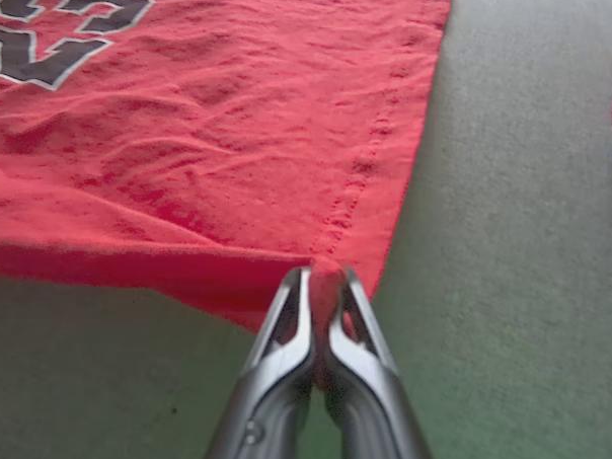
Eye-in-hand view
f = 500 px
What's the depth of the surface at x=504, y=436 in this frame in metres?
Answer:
Roughly 0.148 metres from the viewpoint.
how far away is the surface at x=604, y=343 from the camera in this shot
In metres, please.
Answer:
Maybe 0.162 metres.
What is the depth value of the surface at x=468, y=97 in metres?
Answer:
Looks like 0.236 metres.
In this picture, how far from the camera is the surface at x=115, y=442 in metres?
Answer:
The surface at x=115, y=442 sits about 0.156 metres away.
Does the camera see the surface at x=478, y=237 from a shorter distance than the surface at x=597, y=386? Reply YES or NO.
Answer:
NO.
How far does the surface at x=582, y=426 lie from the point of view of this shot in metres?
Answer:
Approximately 0.148 metres.
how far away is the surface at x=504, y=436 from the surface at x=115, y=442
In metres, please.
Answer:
The distance is about 0.119 metres.
